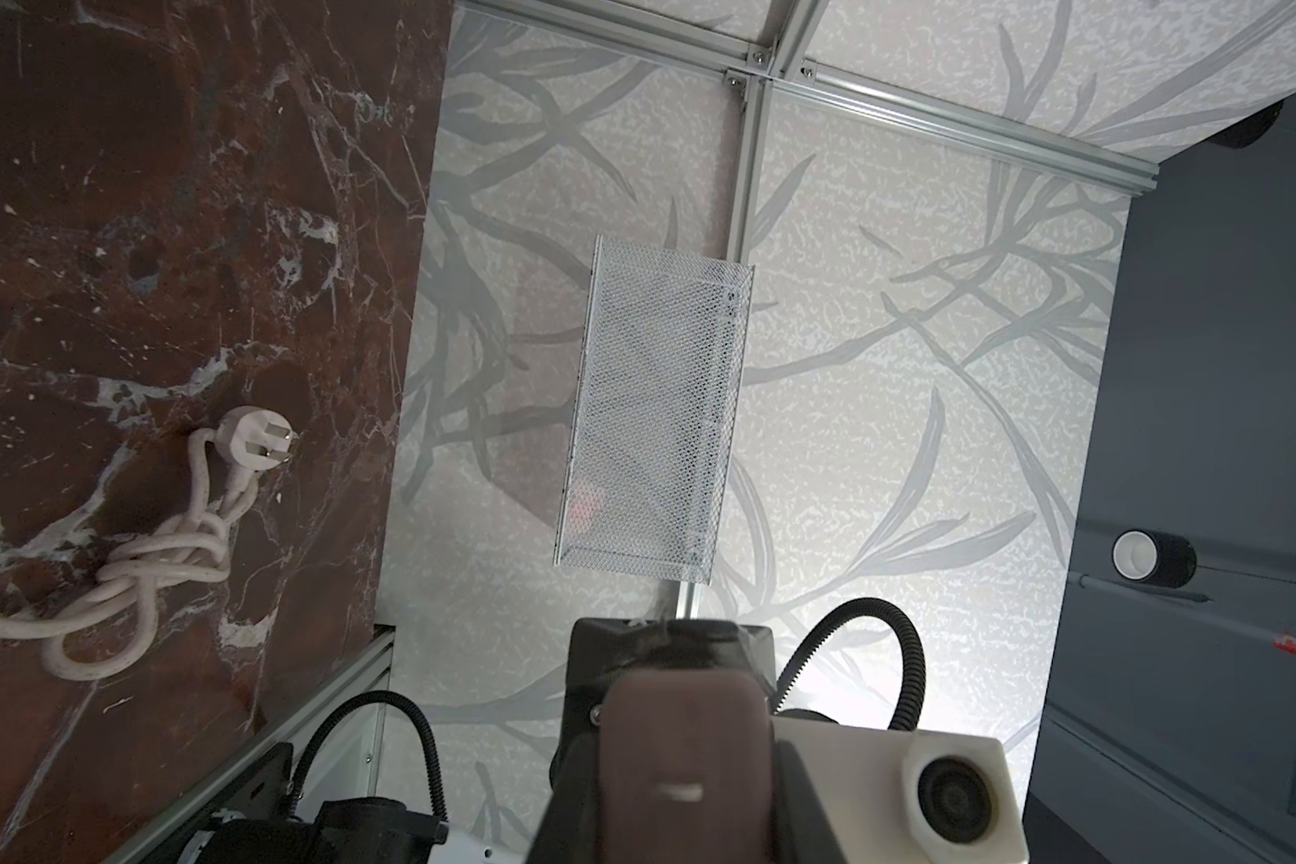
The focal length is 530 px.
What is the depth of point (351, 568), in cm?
53.1
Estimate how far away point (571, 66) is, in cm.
65.5
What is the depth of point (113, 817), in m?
0.30
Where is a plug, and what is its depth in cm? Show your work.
Pixel: (255, 435)
Endpoints: (245, 468), (262, 409)
Size in pixels = √((262 − 245)² + (468 − 409)²) = 61 px
Real size ≈ 3.6 cm
Depth = focal length × real size / size in pixels = 530 × 3.6 / 61 = 31.3 cm
